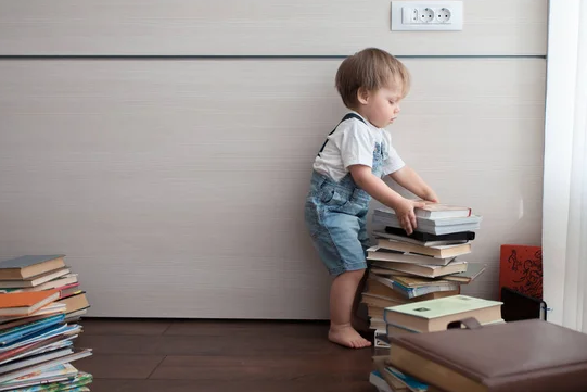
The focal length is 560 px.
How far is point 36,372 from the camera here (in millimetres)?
1206

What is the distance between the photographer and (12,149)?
6.11 ft

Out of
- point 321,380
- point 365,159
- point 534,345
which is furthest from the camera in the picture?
point 365,159

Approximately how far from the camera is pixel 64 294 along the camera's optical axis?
152 centimetres

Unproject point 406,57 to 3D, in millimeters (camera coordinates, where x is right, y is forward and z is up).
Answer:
(352, 1749, 433)

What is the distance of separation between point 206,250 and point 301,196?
353mm

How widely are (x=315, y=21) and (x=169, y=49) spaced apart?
18.5 inches

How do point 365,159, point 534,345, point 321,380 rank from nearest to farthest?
point 534,345 → point 321,380 → point 365,159

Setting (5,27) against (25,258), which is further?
(5,27)

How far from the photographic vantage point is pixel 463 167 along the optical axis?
1772 mm

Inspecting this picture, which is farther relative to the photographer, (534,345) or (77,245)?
(77,245)

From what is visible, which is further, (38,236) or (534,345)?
(38,236)

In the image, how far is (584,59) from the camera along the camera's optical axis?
1412 millimetres

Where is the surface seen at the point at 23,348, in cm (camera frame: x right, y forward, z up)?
(-56, 119, -32)

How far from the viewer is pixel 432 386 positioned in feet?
3.19

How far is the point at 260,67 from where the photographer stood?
70.2 inches

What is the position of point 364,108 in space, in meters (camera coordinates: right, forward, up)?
(0.21, 1.69, 0.26)

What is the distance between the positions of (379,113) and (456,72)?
0.98 ft

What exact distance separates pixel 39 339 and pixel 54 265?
33 centimetres

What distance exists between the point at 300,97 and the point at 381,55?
289 millimetres

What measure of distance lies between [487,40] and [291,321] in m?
1.08

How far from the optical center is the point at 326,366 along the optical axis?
141cm

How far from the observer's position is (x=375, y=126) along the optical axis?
5.63 feet
